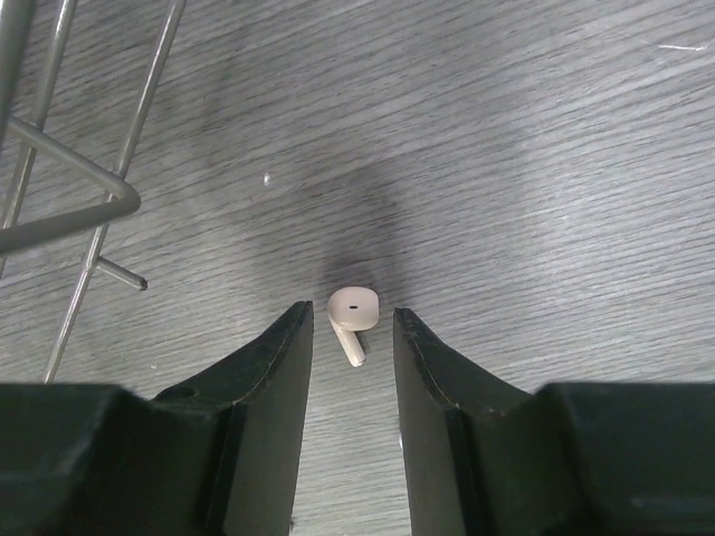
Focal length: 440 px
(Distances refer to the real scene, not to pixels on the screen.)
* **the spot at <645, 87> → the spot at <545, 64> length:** 3 centimetres
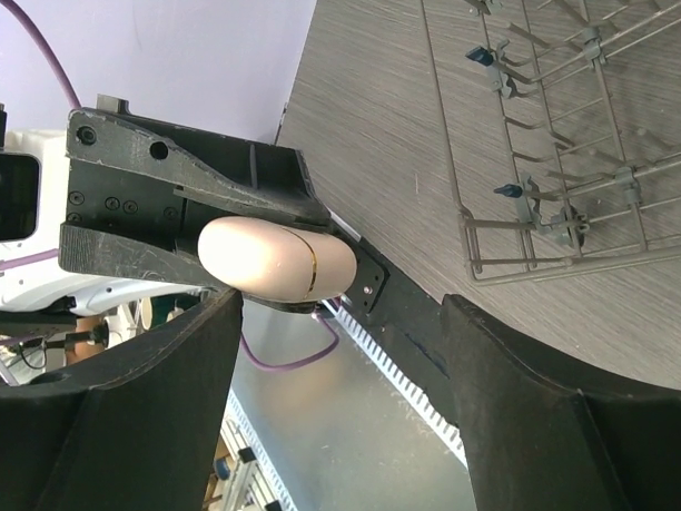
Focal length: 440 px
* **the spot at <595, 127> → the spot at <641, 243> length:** 10 centimetres
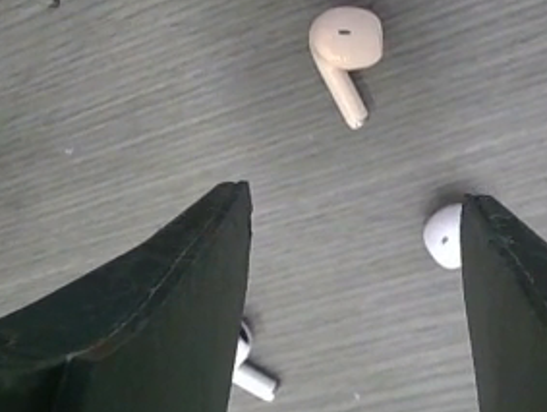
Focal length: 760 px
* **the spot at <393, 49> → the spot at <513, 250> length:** 9 centimetres
